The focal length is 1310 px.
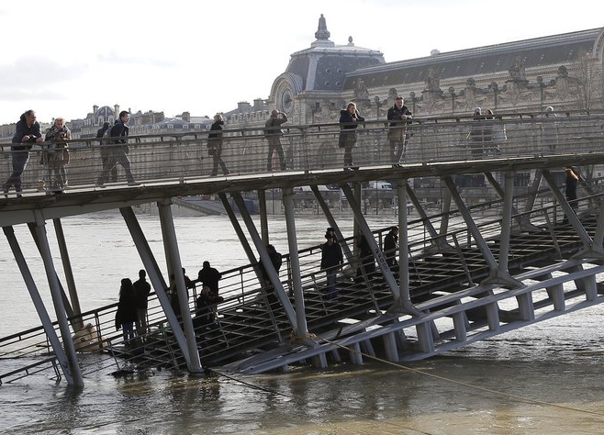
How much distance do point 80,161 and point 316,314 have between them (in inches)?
204

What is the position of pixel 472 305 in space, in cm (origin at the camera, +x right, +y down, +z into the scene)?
(261, 134, 2012)

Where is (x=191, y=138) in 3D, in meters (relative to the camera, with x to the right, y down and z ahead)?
(-1.60, -1.15, 19.00)

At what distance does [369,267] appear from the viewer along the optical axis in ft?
74.3

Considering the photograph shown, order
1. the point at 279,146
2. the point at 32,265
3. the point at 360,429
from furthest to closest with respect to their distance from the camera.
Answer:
the point at 32,265 → the point at 279,146 → the point at 360,429

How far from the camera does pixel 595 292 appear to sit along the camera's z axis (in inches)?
846

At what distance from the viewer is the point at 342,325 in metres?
20.0

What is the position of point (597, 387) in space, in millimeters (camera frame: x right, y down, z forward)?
(4225, 2437, 18792)

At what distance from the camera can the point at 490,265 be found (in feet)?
66.1

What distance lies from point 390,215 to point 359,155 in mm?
58871

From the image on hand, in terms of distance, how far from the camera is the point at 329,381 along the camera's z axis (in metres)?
18.9

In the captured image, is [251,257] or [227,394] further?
[251,257]

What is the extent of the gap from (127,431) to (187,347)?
120 inches

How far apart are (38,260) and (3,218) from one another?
36.8 m

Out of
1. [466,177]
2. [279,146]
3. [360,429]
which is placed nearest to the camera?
[360,429]

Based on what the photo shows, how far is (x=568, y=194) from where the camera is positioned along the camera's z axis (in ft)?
84.8

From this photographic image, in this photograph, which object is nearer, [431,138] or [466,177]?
[431,138]

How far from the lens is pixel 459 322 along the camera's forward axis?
67.3 ft

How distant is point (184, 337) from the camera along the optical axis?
1893cm

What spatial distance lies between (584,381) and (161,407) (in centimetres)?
638

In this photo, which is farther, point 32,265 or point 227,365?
point 32,265

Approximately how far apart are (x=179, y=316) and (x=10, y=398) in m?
3.78

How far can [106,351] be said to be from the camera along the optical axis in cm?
2096
